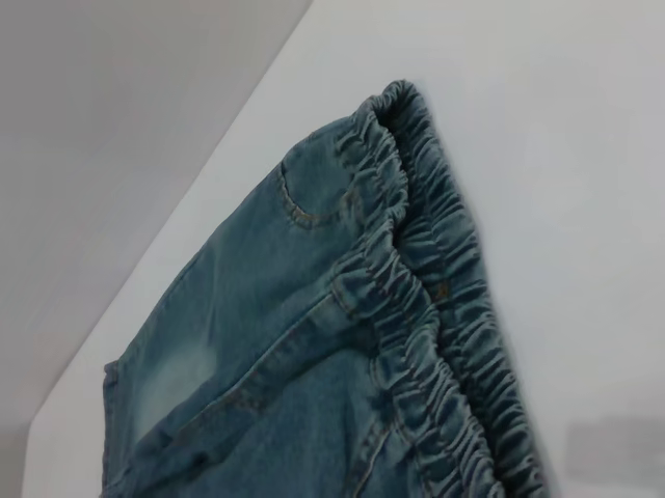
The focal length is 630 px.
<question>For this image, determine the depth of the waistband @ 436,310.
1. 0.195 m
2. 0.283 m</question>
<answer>2. 0.283 m</answer>
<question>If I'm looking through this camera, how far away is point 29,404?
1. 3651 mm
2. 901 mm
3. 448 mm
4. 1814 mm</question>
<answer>2. 901 mm</answer>
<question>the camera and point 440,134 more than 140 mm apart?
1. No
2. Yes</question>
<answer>2. Yes</answer>
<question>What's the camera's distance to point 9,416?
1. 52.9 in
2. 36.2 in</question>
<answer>2. 36.2 in</answer>
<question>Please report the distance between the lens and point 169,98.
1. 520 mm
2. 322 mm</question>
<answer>1. 520 mm</answer>
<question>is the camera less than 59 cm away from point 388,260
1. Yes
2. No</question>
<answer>1. Yes</answer>
